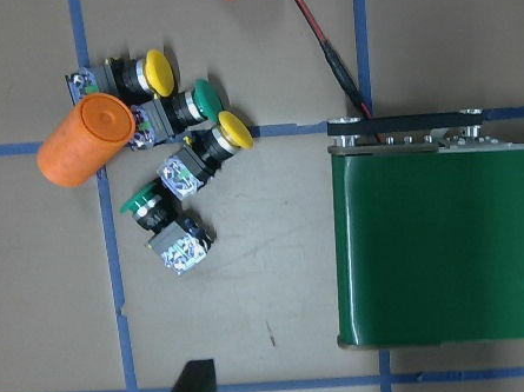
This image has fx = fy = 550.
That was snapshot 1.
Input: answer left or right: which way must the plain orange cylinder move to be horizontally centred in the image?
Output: Right
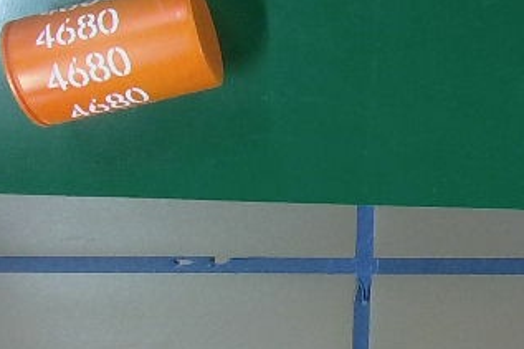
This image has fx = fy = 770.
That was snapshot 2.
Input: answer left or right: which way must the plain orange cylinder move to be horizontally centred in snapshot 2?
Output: Right
